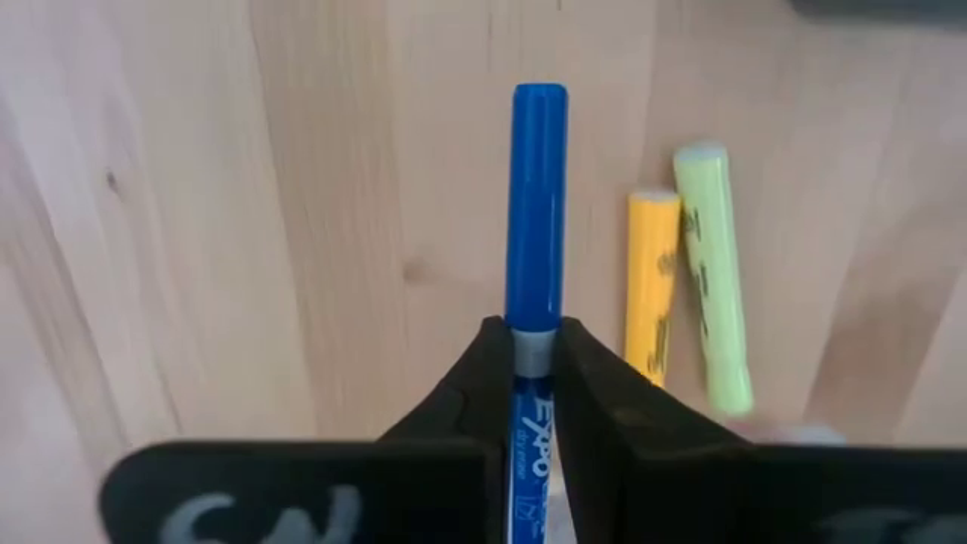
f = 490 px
### Which of the blue marker located at (538, 145) or the yellow marker located at (653, 204) would a ball rolled straight from the camera at constant speed take longer to hit, if aimed at each in turn? Return JSON.
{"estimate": "the yellow marker"}

### Which direction, right or left, would you tug the yellow marker located at (653, 204) to get it nearer the middle of the image? Return JSON.
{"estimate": "left"}

### Which side, right or left, should the arm veer to avoid clipping the yellow marker located at (653, 204)? Return JSON.
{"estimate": "left"}

